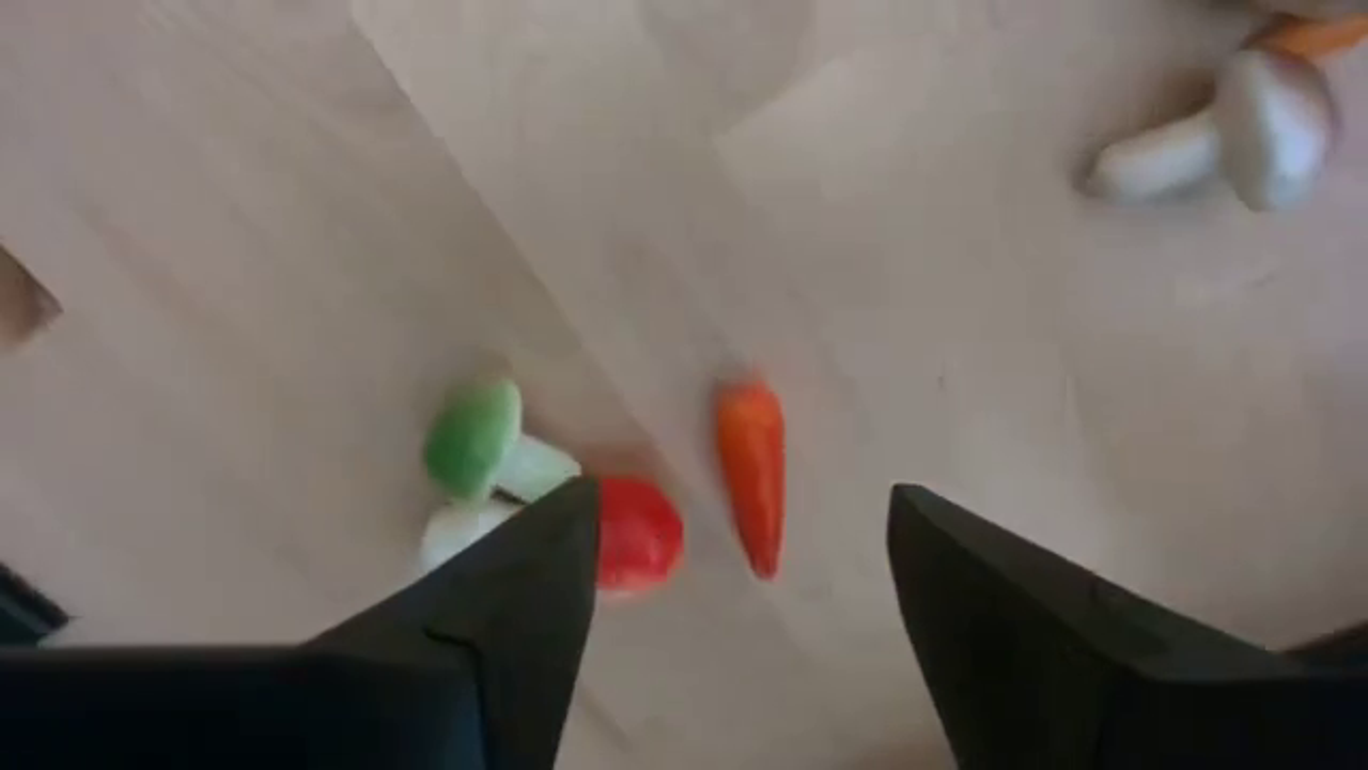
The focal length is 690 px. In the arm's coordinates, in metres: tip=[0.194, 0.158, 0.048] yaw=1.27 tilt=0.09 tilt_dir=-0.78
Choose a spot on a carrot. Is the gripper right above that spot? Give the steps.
Carrot: at (749, 403)
Going straight down, the gripper lands at: (742, 365)
Error right in the image ≈ 0.001 m
Error up in the image ≈ -0.007 m
Image right, in the arm's axes = (cos(yaw), sin(yaw)) = (cos(1.27), sin(1.27)) = (0.296, 0.955)
Image up, in the arm's axes = (-sin(yaw), cos(yaw)) = (-0.955, 0.296)
Move = error right * image right + error up * image up = 0.001 * (0.296, 0.955) + (-0.007) * (-0.955, 0.296) = (0.007, -0.001) m
New position = tip + move = (0.194, 0.158) + (0.007, -0.001) = (0.201, 0.157) m
Length of the move = sqrt(0.007^2 + (-0.001)^2) = 0.007 m
Lined up (within 0.02 m)? 0.007 < 0.02, so yes
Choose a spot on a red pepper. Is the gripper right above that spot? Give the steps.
Red pepper: at (638, 520)
Going straight down, the gripper lands at: (742, 365)
Error right in the image ≈ -0.023 m
Error up in the image ≈ -0.031 m
Image right, in the arm's axes = (cos(yaw), sin(yaw)) = (cos(1.27), sin(1.27)) = (0.296, 0.955)
Image up, in the arm's axes = (-sin(yaw), cos(yaw)) = (-0.955, 0.296)
Move = error right * image right + error up * image up = -0.023 * (0.296, 0.955) + (-0.031) * (-0.955, 0.296) = (0.023, -0.031) m
New position = tip + move = (0.194, 0.158) + (0.023, -0.031) = (0.217, 0.127) m
Length of the move = sqrt(0.023^2 + (-0.031)^2) = 0.039 m
Lined up (within 0.02 m)? 0.039 >= 0.02, so no
